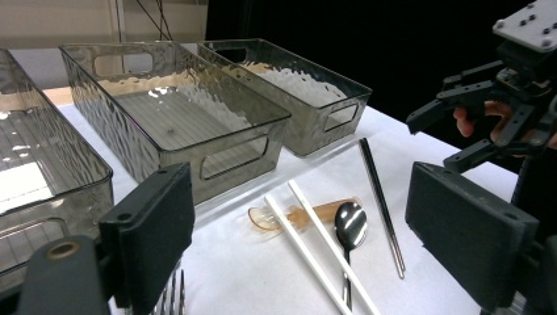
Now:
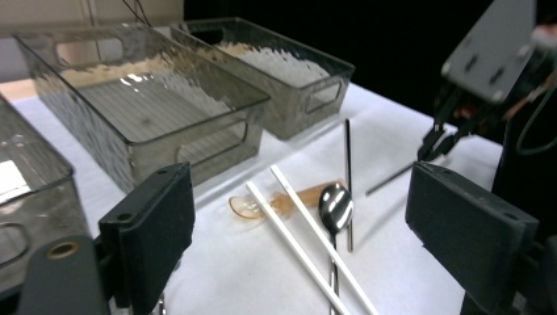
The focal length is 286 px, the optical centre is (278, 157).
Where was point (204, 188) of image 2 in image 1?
[223, 198]
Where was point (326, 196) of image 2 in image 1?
[344, 213]
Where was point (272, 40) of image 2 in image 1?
[292, 61]
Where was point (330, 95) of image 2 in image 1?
[347, 115]
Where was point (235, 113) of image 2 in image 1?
[257, 128]
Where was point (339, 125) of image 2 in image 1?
[354, 145]
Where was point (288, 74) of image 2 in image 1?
[306, 93]
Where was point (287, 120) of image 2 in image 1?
[304, 137]
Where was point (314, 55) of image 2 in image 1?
[333, 77]
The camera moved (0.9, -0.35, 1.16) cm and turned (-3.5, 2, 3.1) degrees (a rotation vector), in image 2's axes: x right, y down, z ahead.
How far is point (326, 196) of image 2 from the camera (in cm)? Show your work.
Match in image 1: (344, 213)
Lens distortion: small
With the camera's turn undone = (344, 213) rotated by (3.5, -2, -3.1) degrees = (335, 191)
Parallax in x = 335 - 326 = 9 px, too small to triangulate
Depth ≈ 28.0 cm
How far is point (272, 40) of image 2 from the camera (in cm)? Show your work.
Match in image 1: (292, 61)
Lens distortion: small
With the camera's turn undone = (292, 61) rotated by (3.5, -2, -3.1) degrees = (276, 41)
Parallax in x = 276 - 272 = 4 px, too small to triangulate
Depth ≈ 51.0 cm
